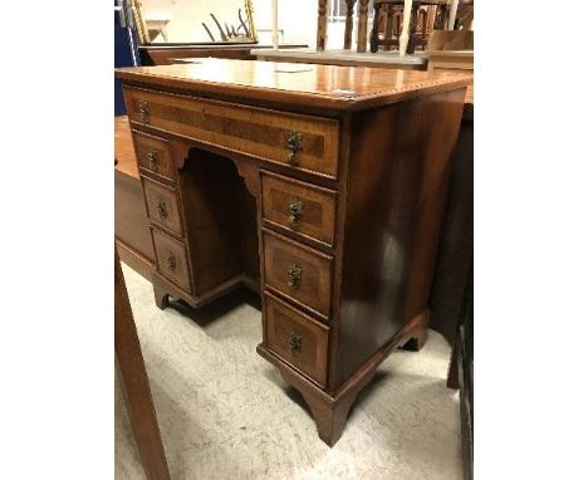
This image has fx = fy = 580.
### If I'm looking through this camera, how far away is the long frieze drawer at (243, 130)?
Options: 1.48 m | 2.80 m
1.48 m

